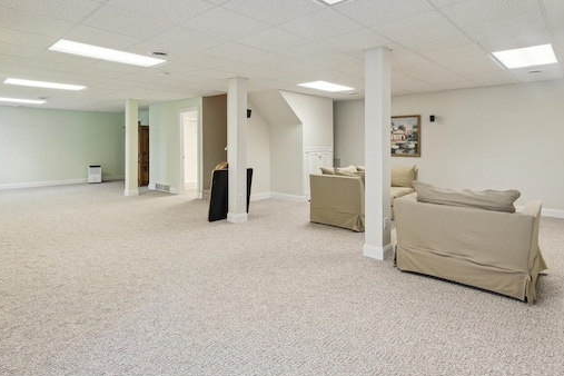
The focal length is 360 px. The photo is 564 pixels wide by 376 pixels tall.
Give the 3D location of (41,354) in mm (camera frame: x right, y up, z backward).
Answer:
(-1459, -1007, -2204)

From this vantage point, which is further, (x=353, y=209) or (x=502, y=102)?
(x=502, y=102)

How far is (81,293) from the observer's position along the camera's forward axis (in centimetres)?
311

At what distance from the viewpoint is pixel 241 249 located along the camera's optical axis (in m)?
4.41

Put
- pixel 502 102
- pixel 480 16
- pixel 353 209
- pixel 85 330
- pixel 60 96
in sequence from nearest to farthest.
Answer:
pixel 85 330
pixel 480 16
pixel 353 209
pixel 502 102
pixel 60 96

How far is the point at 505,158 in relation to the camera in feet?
21.7

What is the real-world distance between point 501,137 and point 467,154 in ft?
2.10

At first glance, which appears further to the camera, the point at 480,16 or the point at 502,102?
the point at 502,102

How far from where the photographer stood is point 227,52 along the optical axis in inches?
166

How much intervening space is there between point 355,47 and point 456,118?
412 cm

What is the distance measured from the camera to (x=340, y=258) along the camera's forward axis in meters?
4.05

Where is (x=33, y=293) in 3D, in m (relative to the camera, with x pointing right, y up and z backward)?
(-2.14, -0.90, -3.11)

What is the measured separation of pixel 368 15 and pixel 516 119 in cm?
489

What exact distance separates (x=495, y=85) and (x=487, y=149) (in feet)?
3.88

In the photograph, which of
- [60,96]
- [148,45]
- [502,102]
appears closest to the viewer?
[148,45]

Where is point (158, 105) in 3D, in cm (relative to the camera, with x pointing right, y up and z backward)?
(-332, 223, -954)

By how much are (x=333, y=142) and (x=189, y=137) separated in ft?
14.3

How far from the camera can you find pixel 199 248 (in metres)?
4.46

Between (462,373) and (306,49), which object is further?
(306,49)

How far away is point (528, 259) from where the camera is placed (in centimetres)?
290

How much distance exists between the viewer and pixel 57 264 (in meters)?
3.88

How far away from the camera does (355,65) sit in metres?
4.83

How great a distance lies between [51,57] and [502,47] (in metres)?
5.32
